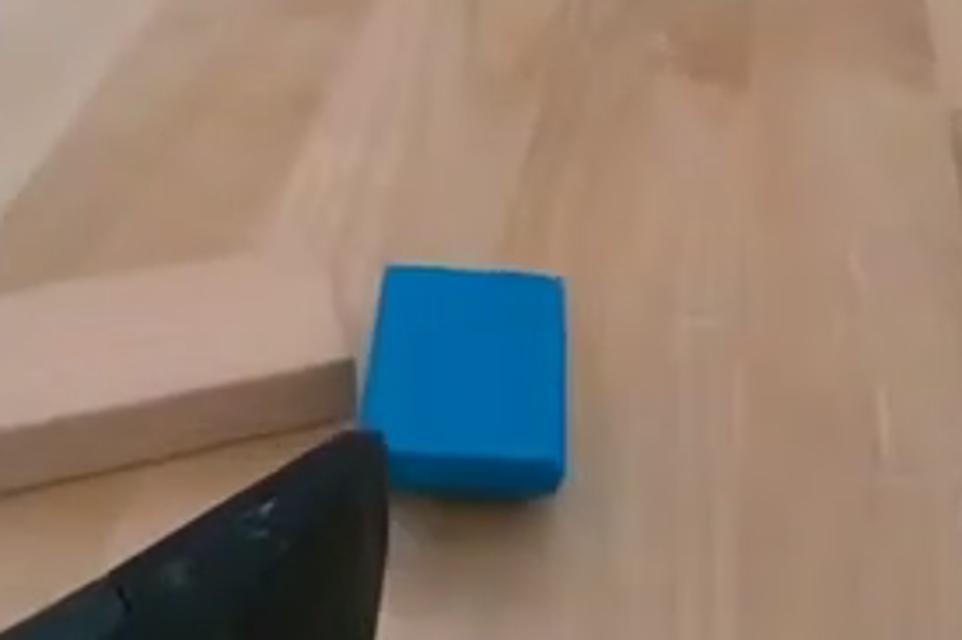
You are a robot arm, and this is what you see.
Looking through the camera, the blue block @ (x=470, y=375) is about 16.6 cm away.
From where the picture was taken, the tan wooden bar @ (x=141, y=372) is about 17.0 cm away.
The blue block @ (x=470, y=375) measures 3.0 cm across.
